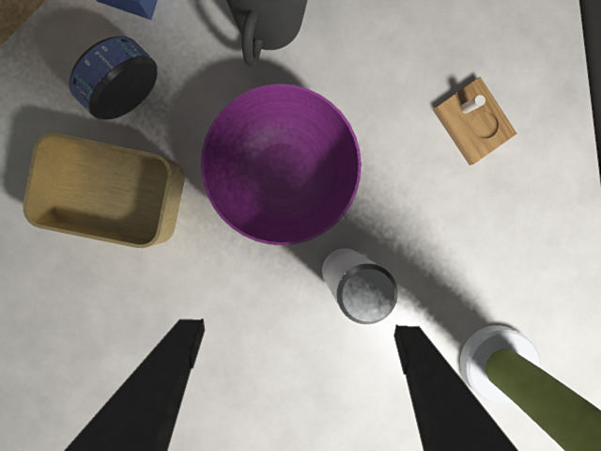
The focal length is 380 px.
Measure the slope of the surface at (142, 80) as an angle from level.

90 degrees

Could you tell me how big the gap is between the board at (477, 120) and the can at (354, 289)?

16.9cm

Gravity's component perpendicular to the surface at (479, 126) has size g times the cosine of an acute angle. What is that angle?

1 degree

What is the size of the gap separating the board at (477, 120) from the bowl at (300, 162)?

12.1cm

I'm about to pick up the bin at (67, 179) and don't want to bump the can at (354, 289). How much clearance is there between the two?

17.8cm

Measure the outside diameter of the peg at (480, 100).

1.1cm

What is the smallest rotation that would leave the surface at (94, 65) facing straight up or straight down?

2 degrees

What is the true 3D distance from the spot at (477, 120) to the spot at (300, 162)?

21.3cm

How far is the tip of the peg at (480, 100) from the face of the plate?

3.4cm

